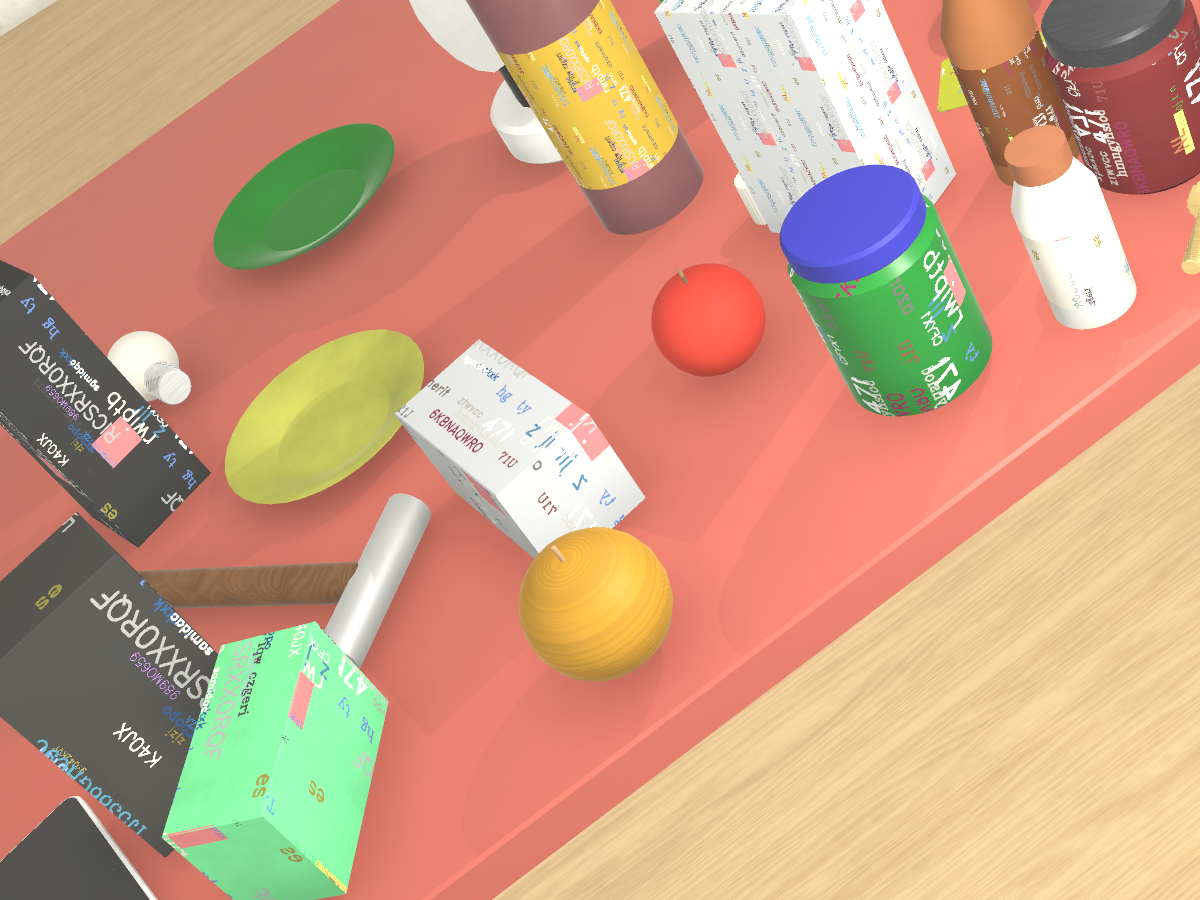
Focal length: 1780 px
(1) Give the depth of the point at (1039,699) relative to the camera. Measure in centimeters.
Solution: About 161.0cm.
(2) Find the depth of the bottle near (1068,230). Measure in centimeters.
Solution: The camera is 86.7cm from the bottle near (1068,230).
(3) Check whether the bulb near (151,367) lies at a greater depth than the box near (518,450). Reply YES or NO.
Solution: YES
